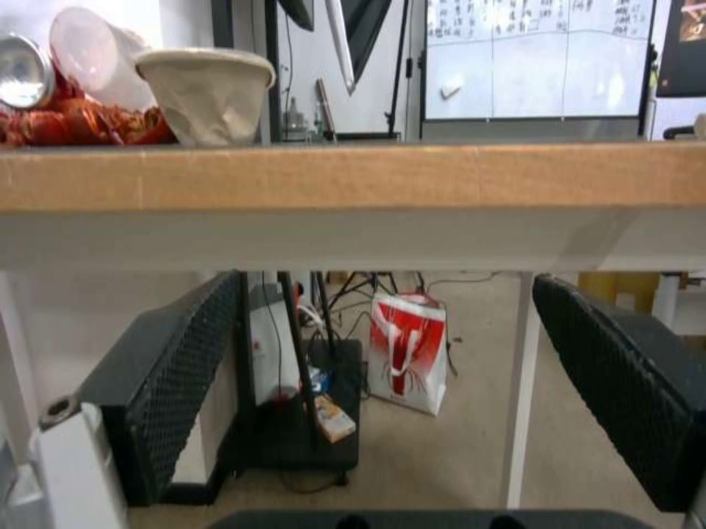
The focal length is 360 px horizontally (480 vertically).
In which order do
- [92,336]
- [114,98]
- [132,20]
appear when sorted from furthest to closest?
[92,336] → [132,20] → [114,98]

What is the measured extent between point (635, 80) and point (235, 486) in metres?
3.005

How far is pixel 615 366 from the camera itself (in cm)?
8.7

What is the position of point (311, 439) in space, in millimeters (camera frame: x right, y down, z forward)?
(-138, 410, 1146)

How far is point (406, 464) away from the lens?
3.888 feet

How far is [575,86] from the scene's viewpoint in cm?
244.5

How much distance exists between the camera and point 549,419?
4.478 ft

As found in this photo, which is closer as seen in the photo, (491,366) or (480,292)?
(491,366)

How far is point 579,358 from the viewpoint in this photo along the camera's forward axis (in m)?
0.102

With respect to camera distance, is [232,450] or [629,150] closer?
[629,150]

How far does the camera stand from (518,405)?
0.823 m

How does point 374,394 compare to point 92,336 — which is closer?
point 92,336

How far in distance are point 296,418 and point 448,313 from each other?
129.1 centimetres

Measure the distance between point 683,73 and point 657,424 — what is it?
143.8cm

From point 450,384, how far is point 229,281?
5.214 ft

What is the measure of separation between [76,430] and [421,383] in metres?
1.383

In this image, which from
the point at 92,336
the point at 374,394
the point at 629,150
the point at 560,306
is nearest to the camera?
the point at 560,306

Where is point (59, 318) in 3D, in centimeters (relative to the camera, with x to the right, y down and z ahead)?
(-78.7, 9.9, 95.0)

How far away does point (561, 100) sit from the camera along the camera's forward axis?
8.093 feet

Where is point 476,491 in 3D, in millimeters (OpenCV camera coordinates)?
(368, 507, 1090)

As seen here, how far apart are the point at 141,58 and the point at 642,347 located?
1.313 ft

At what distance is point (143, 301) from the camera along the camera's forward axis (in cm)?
93.5

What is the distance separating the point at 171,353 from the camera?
3.18 inches
